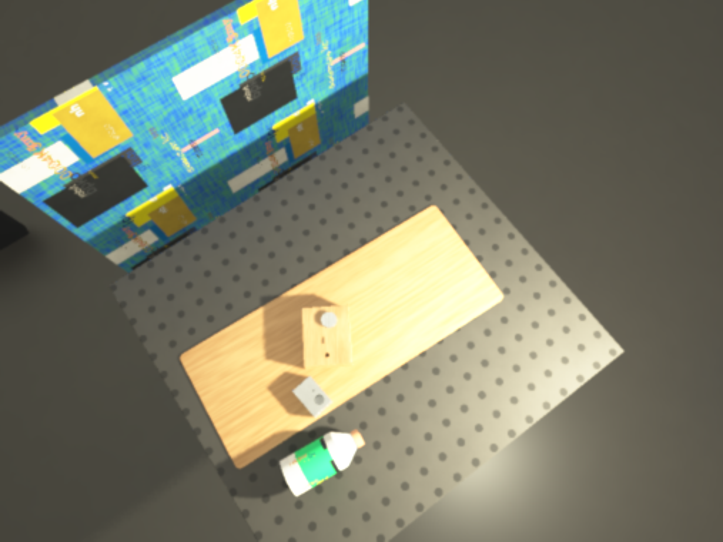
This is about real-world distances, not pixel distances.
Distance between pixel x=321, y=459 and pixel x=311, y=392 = 12 centimetres
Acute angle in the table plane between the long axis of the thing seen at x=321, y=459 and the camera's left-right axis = 29°
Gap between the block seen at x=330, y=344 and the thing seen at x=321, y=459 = 12 centimetres
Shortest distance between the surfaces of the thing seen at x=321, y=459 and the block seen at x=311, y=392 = 4 centimetres
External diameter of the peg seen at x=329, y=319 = 3 centimetres
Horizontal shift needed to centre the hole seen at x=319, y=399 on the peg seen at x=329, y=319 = 15 centimetres
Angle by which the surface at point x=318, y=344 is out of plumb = 88°
